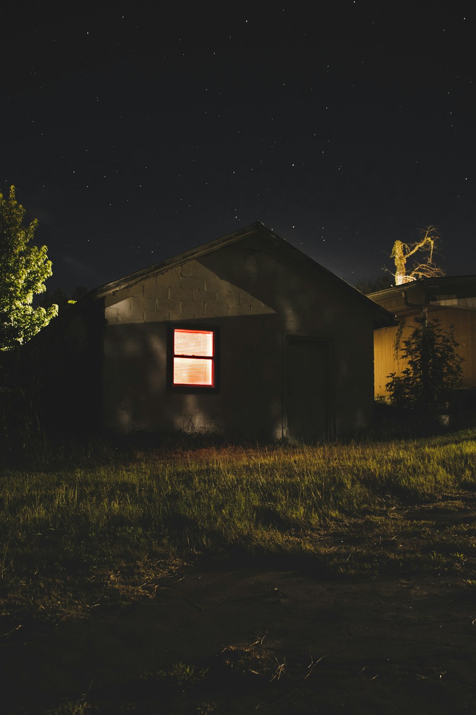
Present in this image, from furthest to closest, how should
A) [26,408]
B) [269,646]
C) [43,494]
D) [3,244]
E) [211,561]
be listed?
[3,244] → [26,408] → [43,494] → [211,561] → [269,646]

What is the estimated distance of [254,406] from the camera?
1484cm

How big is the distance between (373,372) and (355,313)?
5.39ft

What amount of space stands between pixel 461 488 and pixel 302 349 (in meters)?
8.01

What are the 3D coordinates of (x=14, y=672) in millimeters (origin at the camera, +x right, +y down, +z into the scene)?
(-1203, 1693, 3363)

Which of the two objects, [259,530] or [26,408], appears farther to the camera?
[26,408]

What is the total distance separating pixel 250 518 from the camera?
6.58 m

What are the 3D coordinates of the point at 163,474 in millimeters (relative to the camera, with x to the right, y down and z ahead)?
(-1148, 1782, 9562)

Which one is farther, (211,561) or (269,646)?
(211,561)

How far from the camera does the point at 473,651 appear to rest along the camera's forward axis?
11.6 ft

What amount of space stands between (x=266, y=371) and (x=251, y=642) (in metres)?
11.5

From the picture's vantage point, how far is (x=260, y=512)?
688 centimetres

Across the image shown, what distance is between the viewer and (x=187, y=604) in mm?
4422

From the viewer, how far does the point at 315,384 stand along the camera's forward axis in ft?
52.0

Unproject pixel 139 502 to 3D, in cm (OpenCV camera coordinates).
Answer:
(-117, 173, 745)

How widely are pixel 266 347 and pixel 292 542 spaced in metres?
9.46

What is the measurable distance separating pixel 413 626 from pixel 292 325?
11.8 meters

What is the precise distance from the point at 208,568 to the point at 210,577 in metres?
0.26

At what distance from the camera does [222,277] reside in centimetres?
1470

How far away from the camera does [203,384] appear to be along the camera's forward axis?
1434 centimetres

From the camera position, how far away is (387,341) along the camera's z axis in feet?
64.8

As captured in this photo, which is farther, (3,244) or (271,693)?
(3,244)

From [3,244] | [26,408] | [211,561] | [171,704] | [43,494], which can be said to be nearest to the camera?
[171,704]
